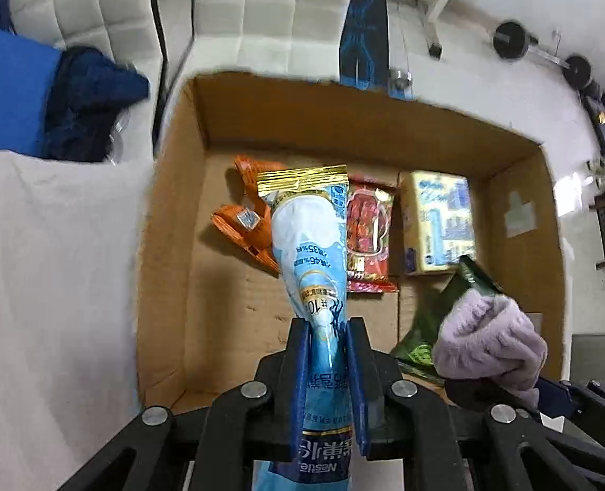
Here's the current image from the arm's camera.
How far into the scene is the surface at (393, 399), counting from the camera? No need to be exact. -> 7 centimeters
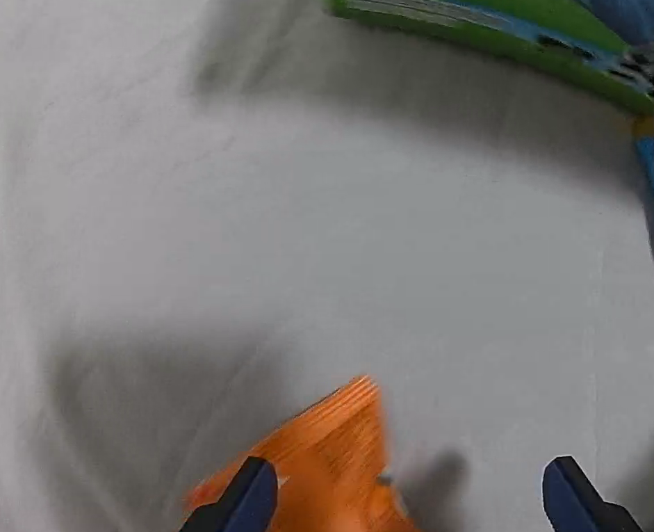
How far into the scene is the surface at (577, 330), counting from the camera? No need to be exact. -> 17 centimeters
